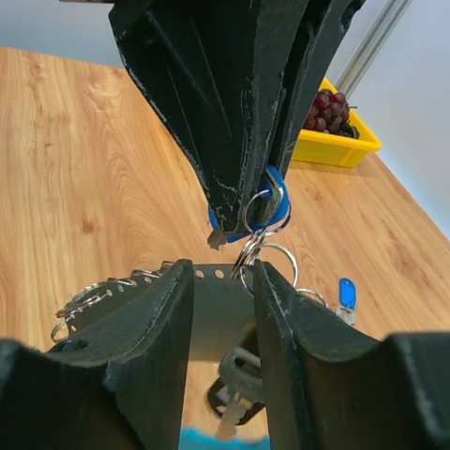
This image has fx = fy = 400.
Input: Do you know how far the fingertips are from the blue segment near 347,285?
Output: Estimated at 38.4 centimetres.
